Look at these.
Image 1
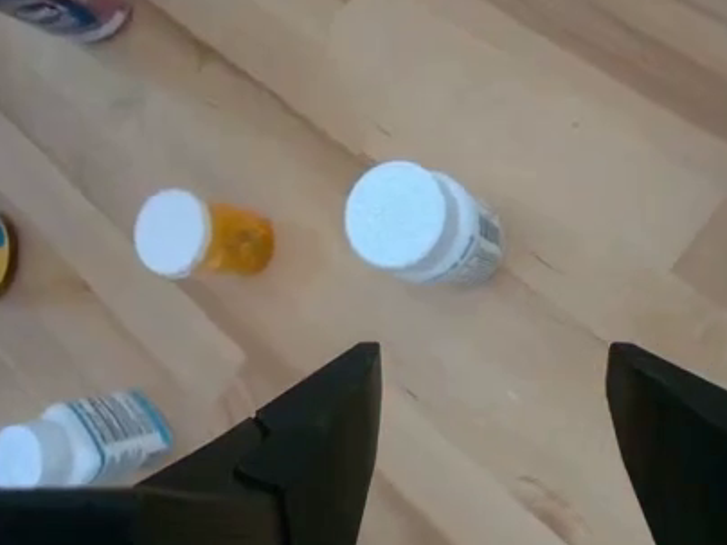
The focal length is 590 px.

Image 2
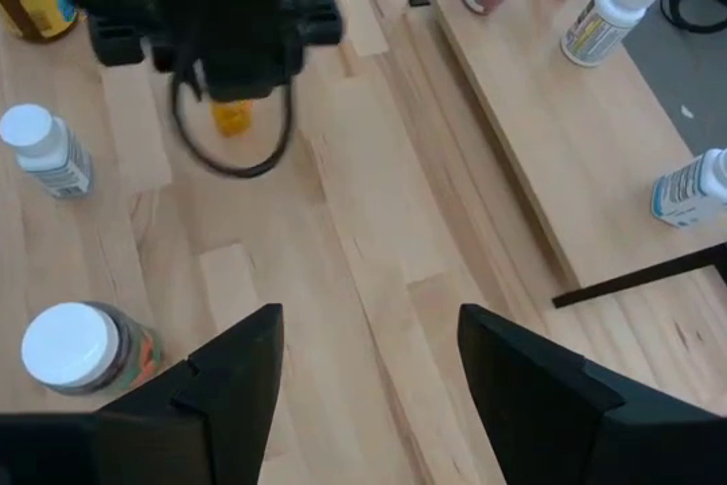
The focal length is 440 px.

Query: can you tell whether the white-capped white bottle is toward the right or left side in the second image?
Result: Right
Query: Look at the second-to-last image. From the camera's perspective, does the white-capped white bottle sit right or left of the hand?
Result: Left
